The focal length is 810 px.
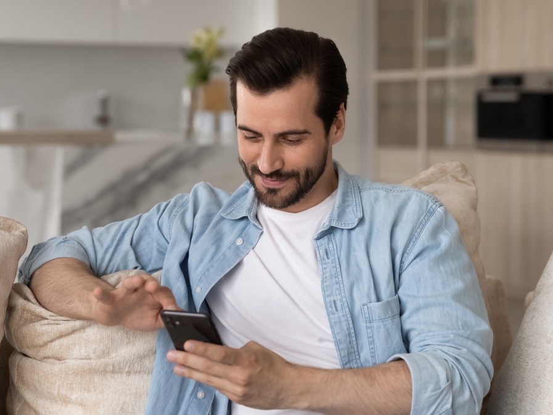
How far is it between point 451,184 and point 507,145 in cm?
291

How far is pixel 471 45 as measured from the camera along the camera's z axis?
4.84 meters

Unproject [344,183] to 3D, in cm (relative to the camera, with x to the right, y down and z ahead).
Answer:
(13, -5, 154)

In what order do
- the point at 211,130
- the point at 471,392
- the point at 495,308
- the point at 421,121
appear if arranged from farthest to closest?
the point at 421,121, the point at 211,130, the point at 495,308, the point at 471,392

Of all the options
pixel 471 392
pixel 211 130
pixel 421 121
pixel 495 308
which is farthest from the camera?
pixel 421 121

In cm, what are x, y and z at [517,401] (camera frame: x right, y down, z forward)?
(42, 33, 141)

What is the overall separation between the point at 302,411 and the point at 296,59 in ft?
2.01

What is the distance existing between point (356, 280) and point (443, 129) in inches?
154

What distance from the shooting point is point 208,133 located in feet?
14.0

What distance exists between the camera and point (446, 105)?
5145mm

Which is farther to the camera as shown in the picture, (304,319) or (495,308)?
(495,308)

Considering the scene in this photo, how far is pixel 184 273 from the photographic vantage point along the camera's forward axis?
1.56 meters

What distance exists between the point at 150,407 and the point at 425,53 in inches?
164

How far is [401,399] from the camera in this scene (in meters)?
1.25

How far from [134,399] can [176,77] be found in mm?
4870

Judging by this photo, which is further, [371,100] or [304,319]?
[371,100]

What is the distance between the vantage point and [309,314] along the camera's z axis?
1.47m

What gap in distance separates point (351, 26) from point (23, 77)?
2.32m

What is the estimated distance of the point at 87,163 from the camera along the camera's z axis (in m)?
3.67

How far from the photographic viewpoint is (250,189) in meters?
1.61

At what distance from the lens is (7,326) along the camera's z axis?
57.3 inches

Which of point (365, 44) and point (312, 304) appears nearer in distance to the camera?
point (312, 304)

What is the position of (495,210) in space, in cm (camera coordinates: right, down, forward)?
(125, 2, 463)
